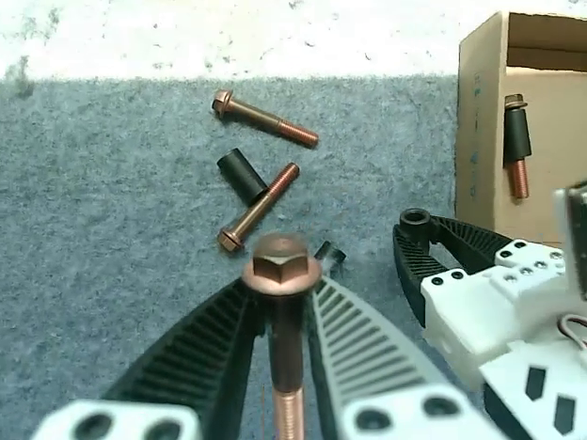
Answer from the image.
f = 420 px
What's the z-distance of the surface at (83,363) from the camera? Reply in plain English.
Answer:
The surface at (83,363) sits about 28.2 cm away.
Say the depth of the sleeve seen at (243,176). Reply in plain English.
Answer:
27.9 cm.
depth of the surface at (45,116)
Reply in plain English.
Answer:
28.0 cm.
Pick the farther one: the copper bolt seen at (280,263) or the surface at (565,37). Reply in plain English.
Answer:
The more distant is the surface at (565,37).
